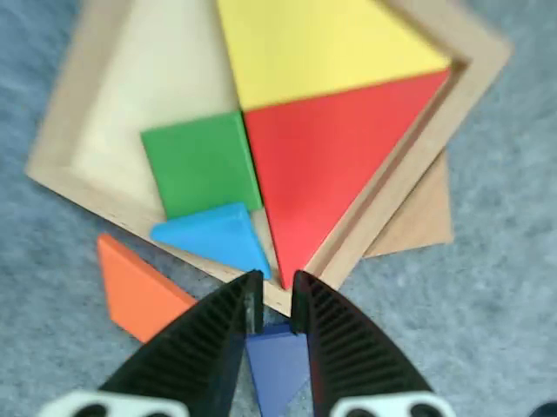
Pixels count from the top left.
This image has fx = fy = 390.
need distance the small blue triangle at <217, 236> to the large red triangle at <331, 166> 47 millimetres
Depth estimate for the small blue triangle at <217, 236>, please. 138 millimetres
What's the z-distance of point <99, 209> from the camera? 143 millimetres
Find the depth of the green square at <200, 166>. 136 millimetres
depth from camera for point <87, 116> 135 millimetres
